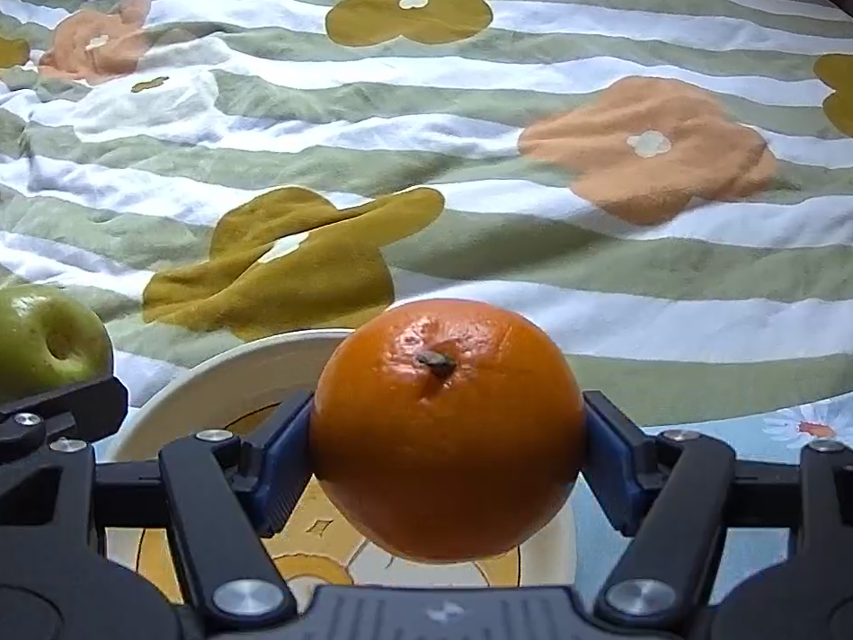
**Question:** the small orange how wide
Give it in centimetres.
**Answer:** 5.0 cm

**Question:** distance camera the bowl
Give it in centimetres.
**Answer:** 29.8 cm

